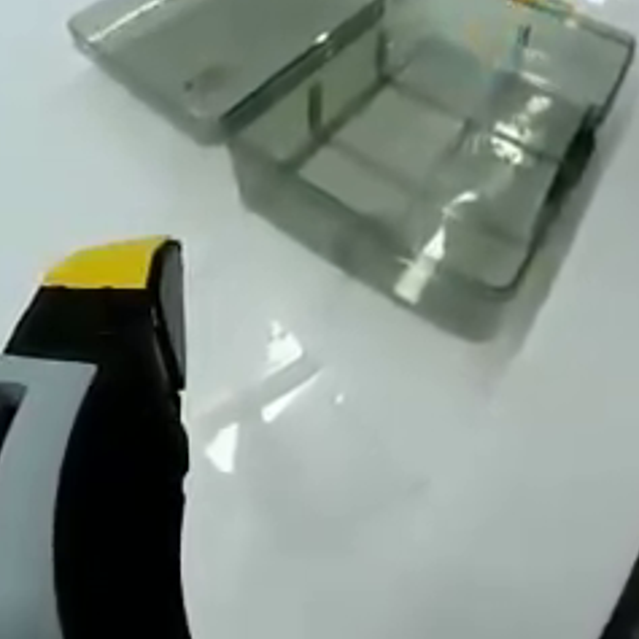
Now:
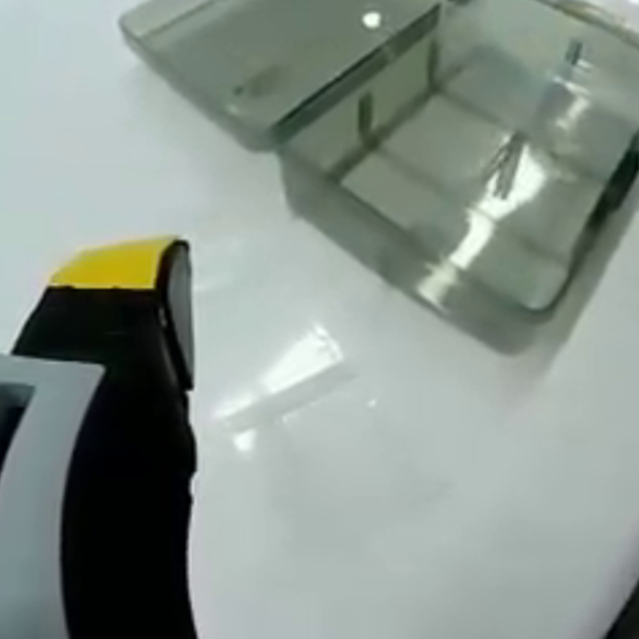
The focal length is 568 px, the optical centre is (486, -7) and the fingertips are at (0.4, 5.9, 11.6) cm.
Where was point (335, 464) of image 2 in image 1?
[308, 460]
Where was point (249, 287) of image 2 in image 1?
[206, 279]
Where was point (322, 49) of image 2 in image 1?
[269, 44]
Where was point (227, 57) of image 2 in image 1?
[177, 56]
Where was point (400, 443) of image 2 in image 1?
[371, 437]
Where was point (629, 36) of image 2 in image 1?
[577, 19]
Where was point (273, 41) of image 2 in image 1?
[221, 38]
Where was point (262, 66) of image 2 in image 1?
[211, 62]
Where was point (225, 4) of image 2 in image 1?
[173, 4]
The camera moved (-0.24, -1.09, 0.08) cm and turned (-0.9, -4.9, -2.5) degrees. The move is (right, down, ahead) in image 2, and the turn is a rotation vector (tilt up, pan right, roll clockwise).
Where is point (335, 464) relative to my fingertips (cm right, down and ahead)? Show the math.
Same point in image 1: (308, 460)
Lens distortion: too large to triangulate
Estimated depth ≈ 12.9 cm
Right of the camera ≈ -4.8 cm
Down from the camera ≈ 15.0 cm
From the fingertips = (right, down, depth) - fingertips = (-4.8, 15.0, 12.9) - (0.4, 5.9, 11.6) = (-5.2, 9.1, 1.3) cm
Would closing now pinch that exact spot? no
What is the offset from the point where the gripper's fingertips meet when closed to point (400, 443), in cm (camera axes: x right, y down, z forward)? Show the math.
Same point in image 1: (371, 437)
Lens distortion: too large to triangulate
Estimated depth ≈ 14.0 cm
Right of the camera ≈ -2.8 cm
Down from the camera ≈ 14.6 cm
From the fingertips = (right, down, depth) - fingertips = (-2.8, 14.6, 14.0) - (0.4, 5.9, 11.6) = (-3.2, 8.7, 2.4) cm
Would closing now pinch that exact spot? no
